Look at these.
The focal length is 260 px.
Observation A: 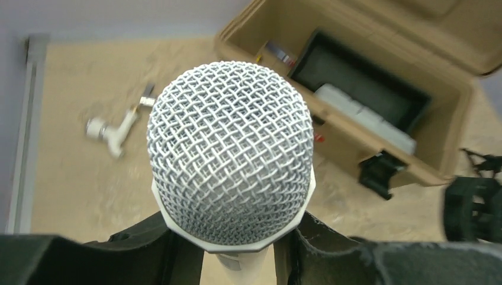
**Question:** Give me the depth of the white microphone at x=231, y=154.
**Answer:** Estimated at 6.9 centimetres.

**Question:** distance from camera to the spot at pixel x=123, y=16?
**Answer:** Approximately 57.8 centimetres.

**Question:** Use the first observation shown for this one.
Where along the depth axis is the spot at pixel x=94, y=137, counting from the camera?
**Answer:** Somewhere near 50.3 centimetres.

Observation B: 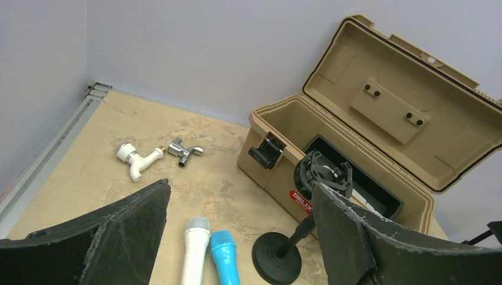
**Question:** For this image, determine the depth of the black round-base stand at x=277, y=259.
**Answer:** Somewhere near 51.2 centimetres.

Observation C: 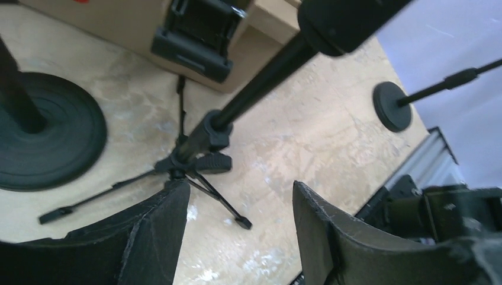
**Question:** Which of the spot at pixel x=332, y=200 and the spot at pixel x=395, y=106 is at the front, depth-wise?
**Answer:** The spot at pixel x=332, y=200 is in front.

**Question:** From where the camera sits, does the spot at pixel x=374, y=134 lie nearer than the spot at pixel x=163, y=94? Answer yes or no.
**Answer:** no

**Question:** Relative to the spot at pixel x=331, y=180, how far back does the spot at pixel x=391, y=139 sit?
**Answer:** Just about 10.8 centimetres.

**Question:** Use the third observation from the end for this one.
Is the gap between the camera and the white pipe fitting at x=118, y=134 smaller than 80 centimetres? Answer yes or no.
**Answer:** yes

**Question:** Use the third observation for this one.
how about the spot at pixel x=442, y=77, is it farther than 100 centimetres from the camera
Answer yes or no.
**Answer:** no

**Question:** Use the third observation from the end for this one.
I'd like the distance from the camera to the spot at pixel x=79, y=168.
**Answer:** Roughly 47.9 centimetres.

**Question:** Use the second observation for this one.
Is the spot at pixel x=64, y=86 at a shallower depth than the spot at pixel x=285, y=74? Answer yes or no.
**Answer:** yes

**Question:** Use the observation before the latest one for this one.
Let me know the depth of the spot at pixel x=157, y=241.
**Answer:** Roughly 12.7 centimetres.

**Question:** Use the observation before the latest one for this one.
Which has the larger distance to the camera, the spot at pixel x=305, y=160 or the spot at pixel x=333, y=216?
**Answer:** Looks like the spot at pixel x=305, y=160.

